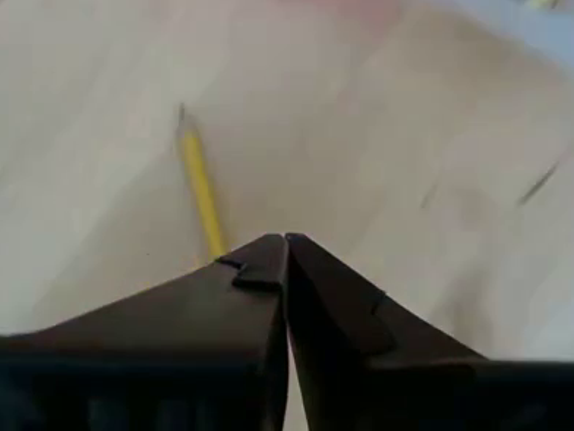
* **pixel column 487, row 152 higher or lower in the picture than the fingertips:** higher
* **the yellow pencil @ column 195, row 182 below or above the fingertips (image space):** above
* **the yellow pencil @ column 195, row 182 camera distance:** 209 millimetres
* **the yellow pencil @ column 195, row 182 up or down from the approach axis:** down
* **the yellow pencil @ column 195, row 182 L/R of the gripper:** left
